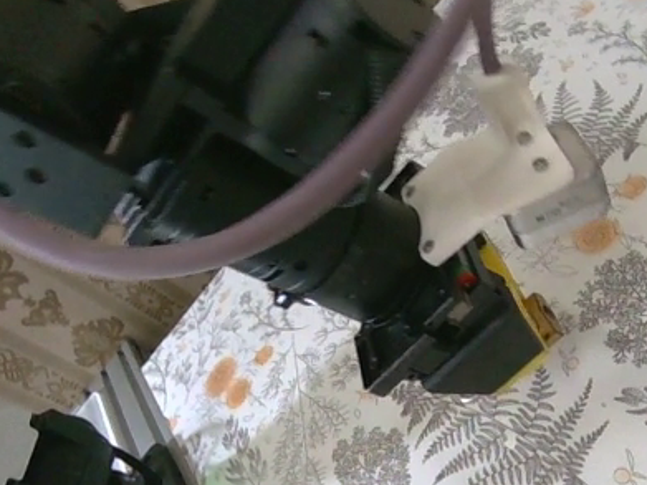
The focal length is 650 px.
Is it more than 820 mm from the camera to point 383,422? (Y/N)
N

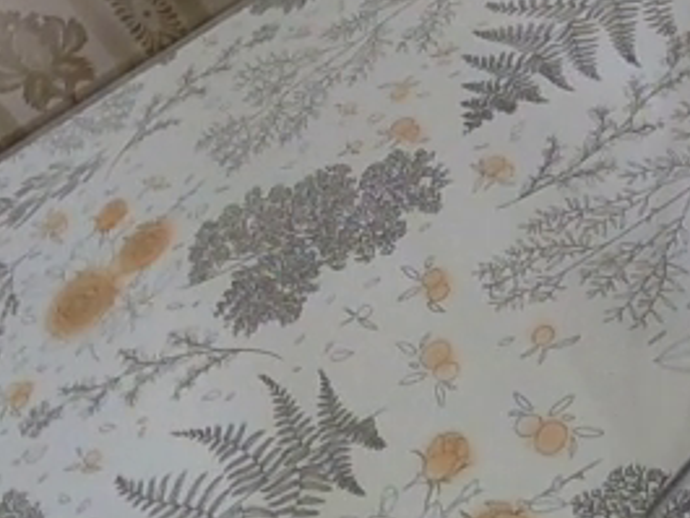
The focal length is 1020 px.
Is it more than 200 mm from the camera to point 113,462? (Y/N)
Y

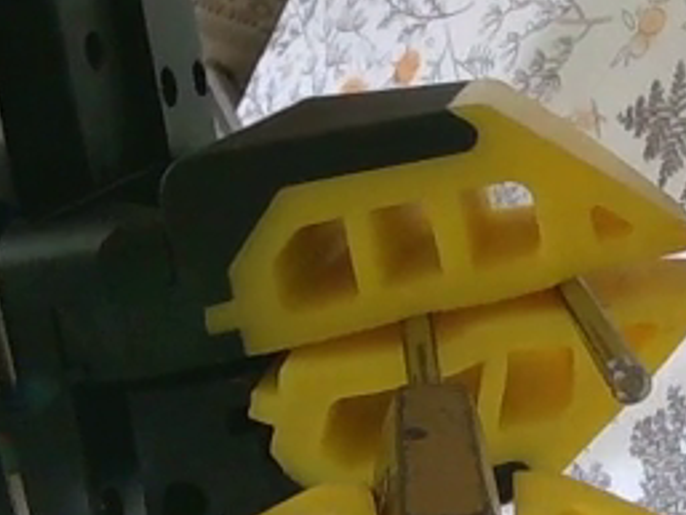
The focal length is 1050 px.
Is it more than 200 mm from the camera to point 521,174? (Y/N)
N

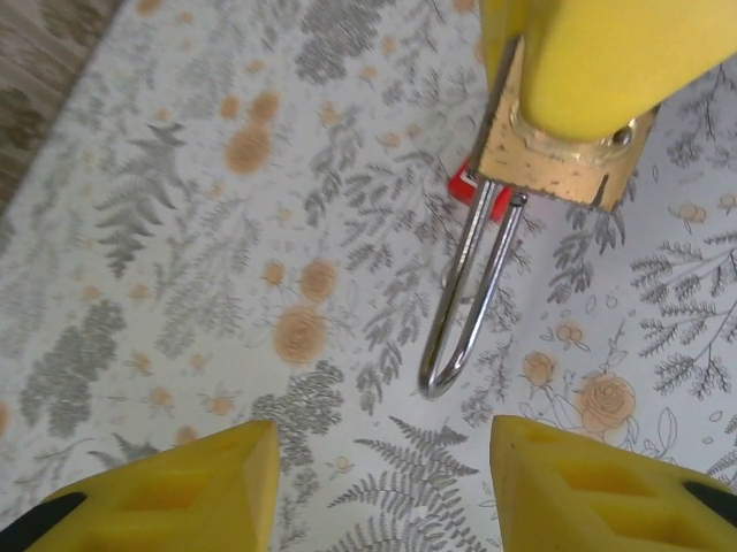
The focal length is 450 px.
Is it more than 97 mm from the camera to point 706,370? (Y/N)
Y

